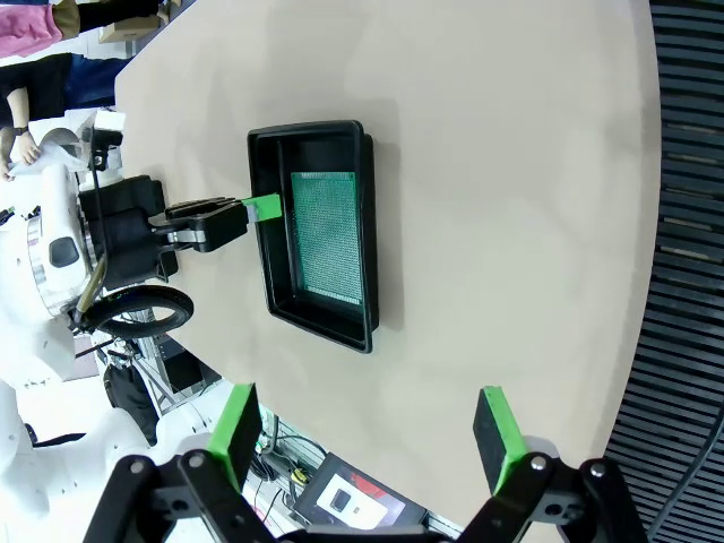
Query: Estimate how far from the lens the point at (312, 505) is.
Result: Roughly 71.0 cm.
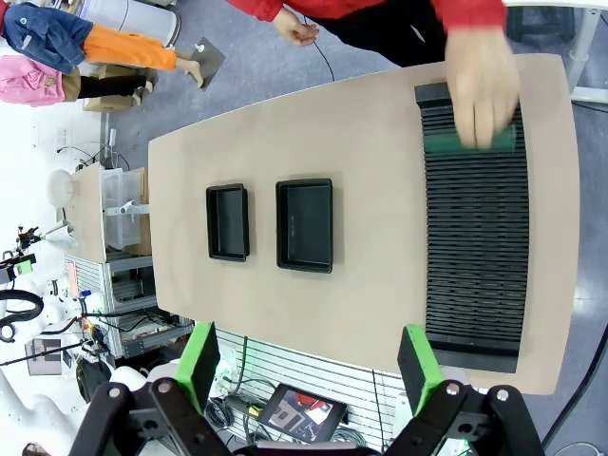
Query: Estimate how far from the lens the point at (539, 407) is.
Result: Roughly 115.0 cm.
